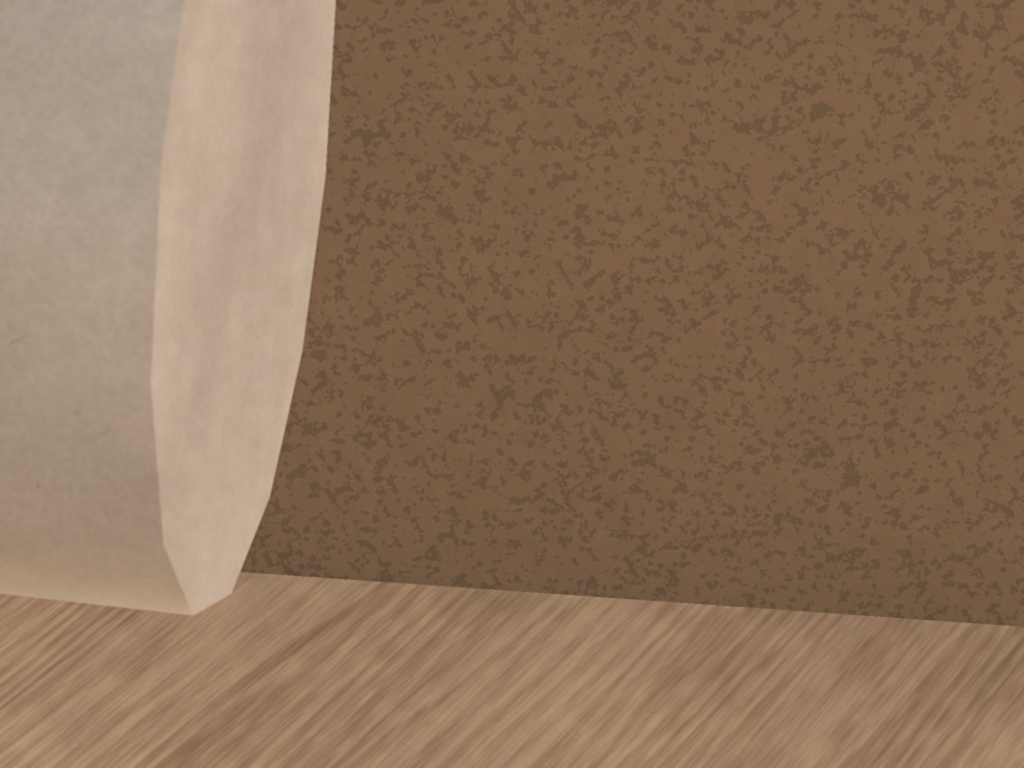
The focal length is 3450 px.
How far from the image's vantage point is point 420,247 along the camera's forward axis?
2.545 ft

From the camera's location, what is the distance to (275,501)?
0.809m

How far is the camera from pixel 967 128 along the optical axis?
754 mm

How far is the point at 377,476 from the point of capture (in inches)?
31.67

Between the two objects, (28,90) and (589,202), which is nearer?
(28,90)

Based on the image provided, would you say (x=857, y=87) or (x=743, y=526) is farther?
(x=743, y=526)

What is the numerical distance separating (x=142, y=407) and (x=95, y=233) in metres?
0.020

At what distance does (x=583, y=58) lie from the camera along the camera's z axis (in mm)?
752

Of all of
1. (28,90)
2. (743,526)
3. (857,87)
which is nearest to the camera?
(28,90)

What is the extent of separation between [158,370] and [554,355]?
42.5 centimetres

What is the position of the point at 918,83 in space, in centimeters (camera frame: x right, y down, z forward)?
(8.8, -6.5, 75.0)

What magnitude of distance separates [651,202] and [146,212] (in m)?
0.417

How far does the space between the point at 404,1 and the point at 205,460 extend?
1.194 feet

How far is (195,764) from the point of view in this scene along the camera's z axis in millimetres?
748

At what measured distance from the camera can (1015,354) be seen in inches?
30.68

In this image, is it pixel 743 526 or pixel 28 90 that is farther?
pixel 743 526

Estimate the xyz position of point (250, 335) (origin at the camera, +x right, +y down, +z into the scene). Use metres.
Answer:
(-0.032, -0.006, 0.416)

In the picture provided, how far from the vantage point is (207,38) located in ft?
1.220

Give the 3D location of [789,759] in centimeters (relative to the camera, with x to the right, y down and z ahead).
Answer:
(6.1, 8.3, 76.0)

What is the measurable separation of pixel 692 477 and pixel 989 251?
3.47 inches

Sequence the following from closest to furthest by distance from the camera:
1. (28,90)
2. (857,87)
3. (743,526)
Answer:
1. (28,90)
2. (857,87)
3. (743,526)

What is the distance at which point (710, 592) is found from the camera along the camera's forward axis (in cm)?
81.4
